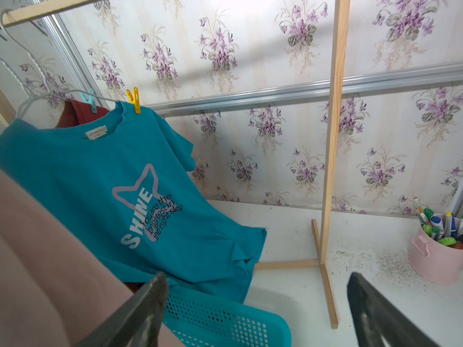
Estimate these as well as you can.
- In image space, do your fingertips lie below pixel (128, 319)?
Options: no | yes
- no
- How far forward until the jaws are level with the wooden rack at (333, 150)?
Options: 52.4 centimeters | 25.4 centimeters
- 25.4 centimeters
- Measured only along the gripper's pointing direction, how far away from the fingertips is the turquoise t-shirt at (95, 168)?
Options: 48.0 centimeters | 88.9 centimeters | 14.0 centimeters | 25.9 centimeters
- 25.9 centimeters
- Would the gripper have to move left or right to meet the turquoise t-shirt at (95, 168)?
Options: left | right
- left
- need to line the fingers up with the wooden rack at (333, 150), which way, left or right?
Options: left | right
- right
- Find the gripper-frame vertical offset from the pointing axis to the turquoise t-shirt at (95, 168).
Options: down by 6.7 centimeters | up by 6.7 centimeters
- down by 6.7 centimeters
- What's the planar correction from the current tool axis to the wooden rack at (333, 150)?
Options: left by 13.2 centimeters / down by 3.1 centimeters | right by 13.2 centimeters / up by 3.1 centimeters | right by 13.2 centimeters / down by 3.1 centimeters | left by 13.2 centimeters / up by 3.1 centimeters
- right by 13.2 centimeters / down by 3.1 centimeters
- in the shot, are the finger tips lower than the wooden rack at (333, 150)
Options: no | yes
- yes
